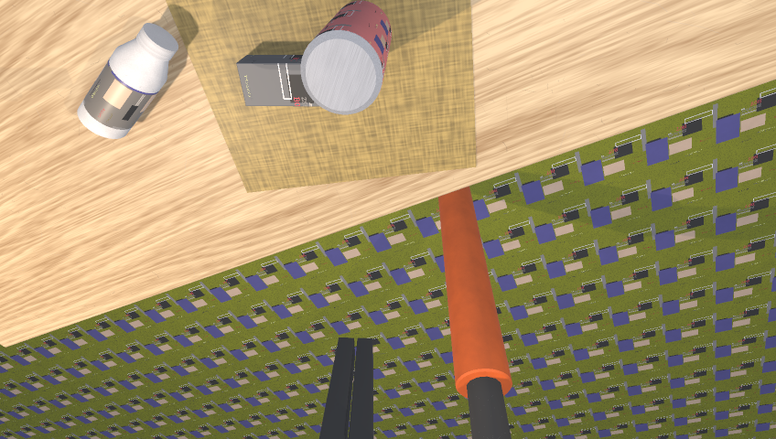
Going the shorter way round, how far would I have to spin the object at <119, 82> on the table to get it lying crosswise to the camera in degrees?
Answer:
42
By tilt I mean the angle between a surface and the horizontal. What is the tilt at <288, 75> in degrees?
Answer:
0
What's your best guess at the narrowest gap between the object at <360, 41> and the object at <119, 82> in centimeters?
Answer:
14
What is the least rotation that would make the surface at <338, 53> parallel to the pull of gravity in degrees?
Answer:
90
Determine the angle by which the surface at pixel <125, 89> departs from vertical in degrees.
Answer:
76
